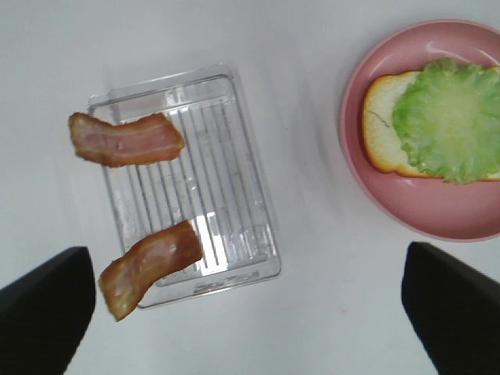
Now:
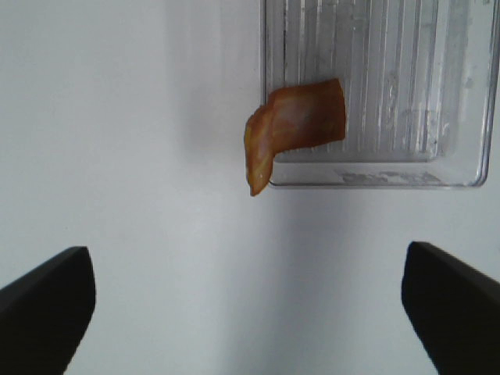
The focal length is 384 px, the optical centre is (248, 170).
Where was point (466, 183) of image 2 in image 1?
[274, 274]
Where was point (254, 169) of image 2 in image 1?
[114, 303]
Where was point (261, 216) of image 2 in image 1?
[157, 331]
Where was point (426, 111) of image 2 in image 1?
[253, 226]
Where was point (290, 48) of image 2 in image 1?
[151, 208]
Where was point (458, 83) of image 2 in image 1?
[267, 204]
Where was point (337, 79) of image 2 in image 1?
[186, 220]
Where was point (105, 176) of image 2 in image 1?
hidden
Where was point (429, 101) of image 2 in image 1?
[253, 220]
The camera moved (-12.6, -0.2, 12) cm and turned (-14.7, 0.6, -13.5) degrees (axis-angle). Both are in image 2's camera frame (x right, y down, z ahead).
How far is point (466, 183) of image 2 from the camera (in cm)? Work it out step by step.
Same point in image 1: (274, 274)
Lens distortion: small
Without the rotation = (274, 274) rotated by (14.7, -0.6, 13.5) degrees = (256, 176)
Disparity in x = 256 - 466 = -210 px
Pixels from centre = 256 - 248 = 8 px
Depth = (focal length · move right - pixels from centre · move ahead) / disparity = (384 · (-12.6) - 8 · 12) / (-210) = (-4838.4 - 96) / (-210) = -4934.4 / (-210) = 23.5 cm
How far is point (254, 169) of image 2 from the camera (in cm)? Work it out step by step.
Same point in image 1: (114, 303)
Lens distortion: small
Without the rotation = (114, 303) rotated by (14.7, -0.6, 13.5) degrees = (100, 167)
Disparity in x = 100 - 254 = -154 px
Pixels from centre = 100 - 248 = -148 px
Depth = (focal length · move right - pixels from centre · move ahead) / disparity = (384 · (-12.6) - (-148) · 12) / (-154) = (-4838.4 - (-1776)) / (-154) = -3062.4 / (-154) = 19.9 cm
